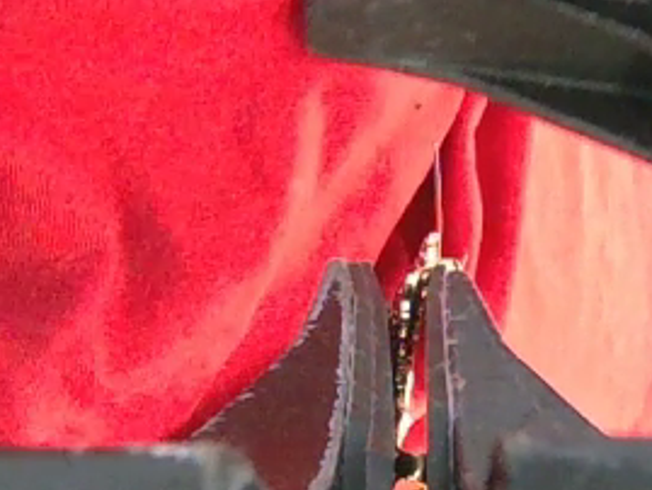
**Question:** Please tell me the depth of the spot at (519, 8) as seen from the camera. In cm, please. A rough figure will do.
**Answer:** 15

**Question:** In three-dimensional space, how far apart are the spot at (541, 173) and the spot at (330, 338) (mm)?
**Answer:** 270

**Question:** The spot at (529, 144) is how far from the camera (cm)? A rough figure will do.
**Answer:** 33

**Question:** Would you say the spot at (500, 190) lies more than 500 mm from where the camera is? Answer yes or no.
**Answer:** No

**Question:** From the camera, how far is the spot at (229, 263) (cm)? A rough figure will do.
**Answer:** 21

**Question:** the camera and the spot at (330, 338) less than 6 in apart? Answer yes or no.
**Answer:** Yes

